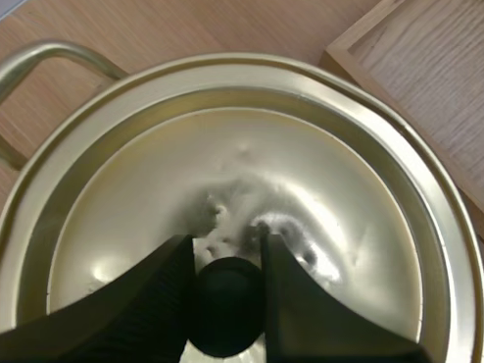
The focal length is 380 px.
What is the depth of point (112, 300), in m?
0.078
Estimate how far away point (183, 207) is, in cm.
14.0
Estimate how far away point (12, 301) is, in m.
0.126
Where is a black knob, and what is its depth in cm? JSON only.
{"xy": [227, 308], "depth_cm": 11.0}
